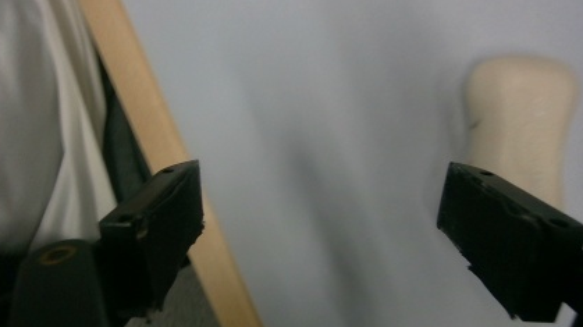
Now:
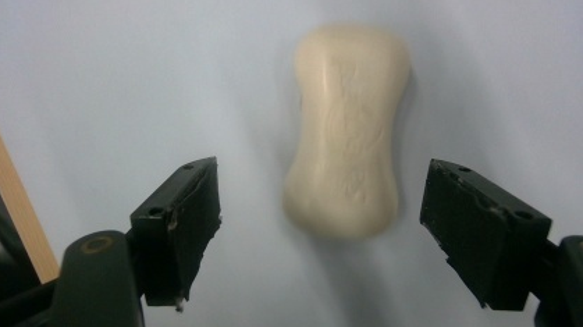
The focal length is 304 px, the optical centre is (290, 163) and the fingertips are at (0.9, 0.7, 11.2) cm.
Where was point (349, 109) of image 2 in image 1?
[533, 131]
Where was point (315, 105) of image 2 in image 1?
[498, 126]
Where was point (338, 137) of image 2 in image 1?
[522, 154]
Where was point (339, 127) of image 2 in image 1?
[523, 146]
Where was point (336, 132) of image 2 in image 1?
[520, 151]
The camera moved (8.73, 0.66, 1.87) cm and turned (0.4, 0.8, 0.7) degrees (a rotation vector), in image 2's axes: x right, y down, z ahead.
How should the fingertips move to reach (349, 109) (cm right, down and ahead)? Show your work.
Match in image 1: (533, 131)
Lens distortion: small
Corrected for the turn = (533, 131) rotated by (-0.4, -0.8, -0.7) degrees = (526, 131)
Parallax in x = 526 − 349 = 177 px
Pixels from centre = 526 − 290 = 236 px
Depth = (focal length × move right − pixels from centre × move ahead) ÷ parallax = (304 × 8.73 − 236 × 1.87) ÷ 177 = (2653.92 − 441.32) ÷ 177 = 2212.6 ÷ 177 = 12.5 cm
Right of the camera = (x − centre x) × depth ÷ focal length = (349 − 290) × 12.5 ÷ 304 = 2.4 cm
Down from the camera = (y − centre y) × depth ÷ focal length = (109 − 163) × 12.5 ÷ 304 = -2.2 cm
From the fingertips = (right, down, depth) − fingertips = (2.4, -2.2, 12.5) − (0.9, 0.7, 11.2) = (1.5, -2.9, 1.3) cm
Is that point where the fingertips would close? no
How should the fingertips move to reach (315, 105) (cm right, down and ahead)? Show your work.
Match in image 1: (498, 126)
Lens distortion: small
Corrected for the turn = (498, 126) rotated by (-0.4, -0.8, -0.7) degrees = (491, 126)
Parallax in x = 491 − 315 = 176 px
Pixels from centre = 491 − 290 = 201 px
Depth = (focal length × move right − pixels from centre × move ahead) ÷ parallax = (304 × 8.73 − 201 × 1.87) ÷ 176 = (2653.92 − 375.87) ÷ 176 = 2278.05 ÷ 176 = 12.9 cm
Right of the camera = (x − centre x) × depth ÷ focal length = (315 − 290) × 12.9 ÷ 304 = 1.1 cm
Down from the camera = (y − centre y) × depth ÷ focal length = (105 − 163) × 12.9 ÷ 304 = -2.5 cm
From the fingertips = (right, down, depth) − fingertips = (1.1, -2.5, 12.9) − (0.9, 0.7, 11.2) = (0.2, -3.2, 1.7) cm
Is that point where the fingertips would close? no
